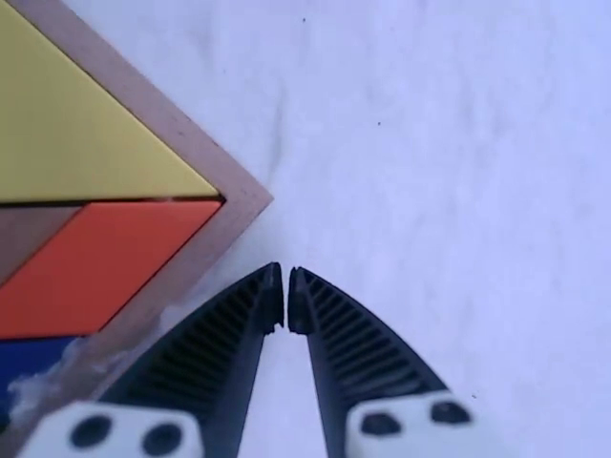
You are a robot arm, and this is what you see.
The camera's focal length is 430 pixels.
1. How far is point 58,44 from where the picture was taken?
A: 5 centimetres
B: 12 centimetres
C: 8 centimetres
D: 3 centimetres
B
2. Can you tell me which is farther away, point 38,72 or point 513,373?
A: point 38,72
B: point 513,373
B
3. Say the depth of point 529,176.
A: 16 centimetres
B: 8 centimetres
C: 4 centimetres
A
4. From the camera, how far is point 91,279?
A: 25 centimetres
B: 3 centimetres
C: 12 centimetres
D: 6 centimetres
C
